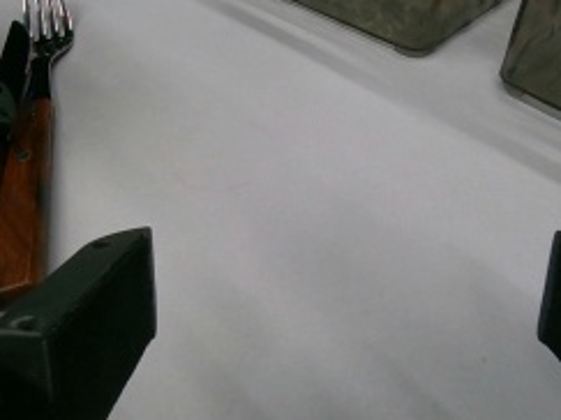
Operator: So how far away from us is the fork @ (28,148) in this picture (centimeters)?
Robot: 18.8 cm
Operator: What distance separates the spot at (340,264) from the camera (centimeters)?
Robot: 15.2 cm
Operator: What's the distance from my viewpoint to the spot at (68,107) (centimeters)?
Robot: 21.8 cm
Operator: Estimate depth: the spot at (162,171). Use centimeters.
Robot: 18.6 cm
Operator: Measure the straight-line distance from the spot at (68,107) to the fork @ (28,148). Use centimeters.
Robot: 3.7 cm
Operator: I'd like to know which is nearer the camera: the spot at (328,229) or the spot at (40,301).
Robot: the spot at (40,301)
Operator: Camera distance of the spot at (222,204) (centimeters)?
Robot: 17.3 cm
Operator: Find the distance between the spot at (160,128) and the camera. Use centimeters.
Robot: 20.3 cm
